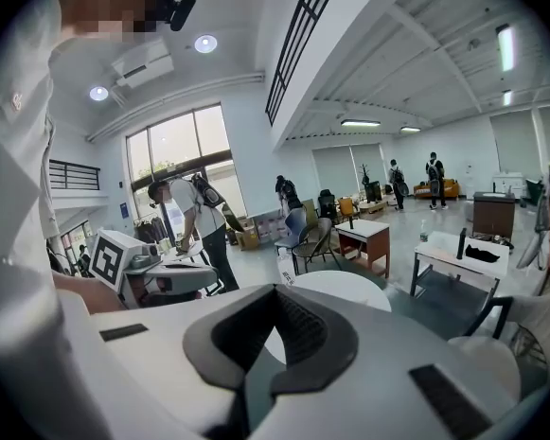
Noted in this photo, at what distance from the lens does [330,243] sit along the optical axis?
2805 mm

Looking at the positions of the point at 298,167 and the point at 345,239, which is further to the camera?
the point at 298,167

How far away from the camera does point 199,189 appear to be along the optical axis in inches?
59.88

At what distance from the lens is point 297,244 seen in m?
1.895

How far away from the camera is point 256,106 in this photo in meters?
3.729

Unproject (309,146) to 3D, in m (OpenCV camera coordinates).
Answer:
(1.082, -2.362, 4.184)

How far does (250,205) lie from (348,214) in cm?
289.7

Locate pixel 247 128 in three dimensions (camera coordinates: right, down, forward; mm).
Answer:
(-834, -2748, 3805)

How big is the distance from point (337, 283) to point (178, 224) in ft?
15.959

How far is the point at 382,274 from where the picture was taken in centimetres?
156.5

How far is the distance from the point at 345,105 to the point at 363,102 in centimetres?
41.6

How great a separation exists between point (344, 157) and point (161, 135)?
6.351m

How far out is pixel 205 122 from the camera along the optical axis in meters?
3.820

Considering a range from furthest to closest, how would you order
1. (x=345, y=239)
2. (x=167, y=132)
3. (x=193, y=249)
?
(x=167, y=132) → (x=345, y=239) → (x=193, y=249)

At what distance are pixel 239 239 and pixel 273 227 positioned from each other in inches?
36.90

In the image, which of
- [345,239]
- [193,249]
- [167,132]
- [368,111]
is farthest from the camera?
[167,132]

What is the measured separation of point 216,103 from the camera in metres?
3.720

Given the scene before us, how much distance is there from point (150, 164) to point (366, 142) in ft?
25.274

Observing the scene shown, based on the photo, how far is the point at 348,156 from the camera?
4.589 m

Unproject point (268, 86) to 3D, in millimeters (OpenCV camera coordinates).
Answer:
(-217, -3935, 3281)

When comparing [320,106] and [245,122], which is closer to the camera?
[320,106]

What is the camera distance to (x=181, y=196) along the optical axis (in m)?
1.367
